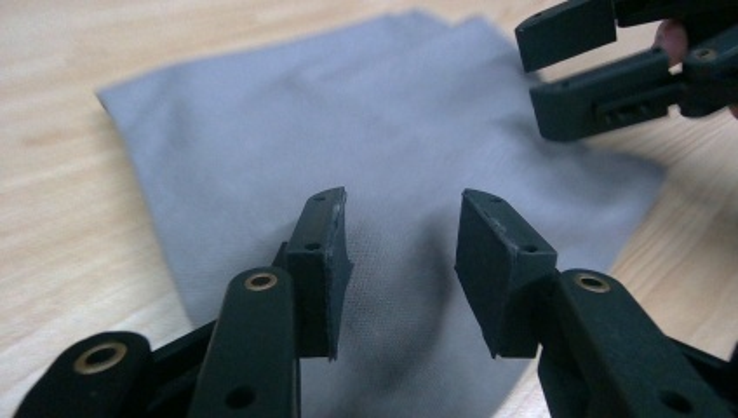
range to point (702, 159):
230 millimeters.
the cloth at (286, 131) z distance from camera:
190 millimeters.
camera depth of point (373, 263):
150 millimeters.
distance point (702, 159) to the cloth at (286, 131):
251 millimeters.
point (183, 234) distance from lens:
140 millimeters.
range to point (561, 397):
65 millimeters.
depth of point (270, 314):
64 millimeters.
